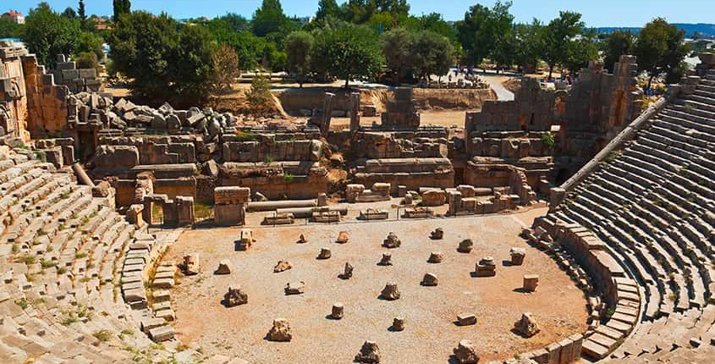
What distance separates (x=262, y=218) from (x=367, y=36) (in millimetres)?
26731

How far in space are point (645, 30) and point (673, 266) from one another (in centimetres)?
3554

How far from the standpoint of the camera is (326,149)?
2645 cm

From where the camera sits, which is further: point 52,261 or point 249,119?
point 249,119

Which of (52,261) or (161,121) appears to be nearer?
(52,261)

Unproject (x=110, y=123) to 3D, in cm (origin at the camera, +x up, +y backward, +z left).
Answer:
(229, -2541, 962)

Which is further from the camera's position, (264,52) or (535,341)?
(264,52)

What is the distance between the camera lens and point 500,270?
718 inches

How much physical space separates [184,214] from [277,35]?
58.3 metres

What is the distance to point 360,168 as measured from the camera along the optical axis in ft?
84.6

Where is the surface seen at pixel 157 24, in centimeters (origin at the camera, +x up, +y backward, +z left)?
(842, -3497, 1071)

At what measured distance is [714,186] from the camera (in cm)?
1872

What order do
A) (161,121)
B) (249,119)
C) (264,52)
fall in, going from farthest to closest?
(264,52) → (249,119) → (161,121)

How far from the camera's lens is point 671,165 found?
20.8 metres

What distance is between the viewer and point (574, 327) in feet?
49.6

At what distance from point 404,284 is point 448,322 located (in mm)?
2290

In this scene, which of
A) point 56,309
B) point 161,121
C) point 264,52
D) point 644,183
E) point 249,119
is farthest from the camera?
point 264,52

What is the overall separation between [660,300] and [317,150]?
545 inches

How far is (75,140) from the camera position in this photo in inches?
975

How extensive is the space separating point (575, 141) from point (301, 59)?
2413 centimetres

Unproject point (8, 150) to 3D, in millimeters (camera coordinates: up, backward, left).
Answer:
(985, -20250, 10824)

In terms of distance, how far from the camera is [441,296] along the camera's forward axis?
648 inches

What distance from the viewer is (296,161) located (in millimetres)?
25422
